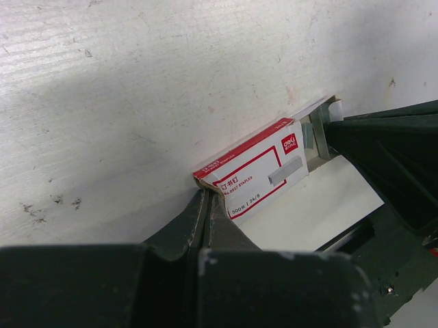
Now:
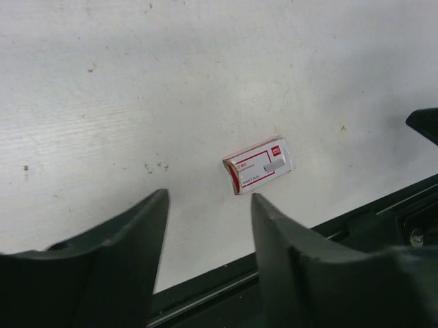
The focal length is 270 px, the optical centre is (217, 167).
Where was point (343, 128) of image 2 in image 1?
[392, 81]
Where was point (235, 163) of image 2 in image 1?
[218, 181]
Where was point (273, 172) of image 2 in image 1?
[283, 182]
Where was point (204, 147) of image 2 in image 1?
[154, 154]
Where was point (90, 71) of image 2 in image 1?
out of view
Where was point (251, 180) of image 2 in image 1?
[247, 204]
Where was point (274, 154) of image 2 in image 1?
[286, 151]
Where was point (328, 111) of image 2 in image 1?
[374, 55]
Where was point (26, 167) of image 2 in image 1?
out of view
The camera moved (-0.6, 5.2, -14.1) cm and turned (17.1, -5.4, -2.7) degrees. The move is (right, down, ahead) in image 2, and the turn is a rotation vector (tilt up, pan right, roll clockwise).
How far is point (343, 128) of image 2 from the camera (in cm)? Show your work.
Same point in image 1: (392, 81)
Lens distortion: small
Without the rotation = (392, 81) rotated by (-17.1, 5.4, 2.7) degrees = (424, 170)
Parallax in x = 424 - 343 = 81 px
Pixels from centre = 424 - 217 = 207 px
Depth = (focal length × move right - pixels from centre × move ahead) / parallax = (270 × (-0.6) - 207 × (-14.1)) / 81 = (-162 - (-2918.7)) / 81 = 2756.7 / 81 = 34.0 cm
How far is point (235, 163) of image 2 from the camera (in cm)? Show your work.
Same point in image 1: (218, 181)
Lens distortion: small
Without the rotation = (218, 181) rotated by (-17.1, 5.4, 2.7) degrees = (242, 267)
Parallax in y = 267 - 163 = 104 px
Pixels from centre = 267 - 167 = 100 px
Depth = (focal length × move down - pixels from centre × move ahead) / parallax = (270 × 5.2 - 100 × (-14.1)) / 104 = (1404 - (-1410)) / 104 = 2814 / 104 = 27.1 cm
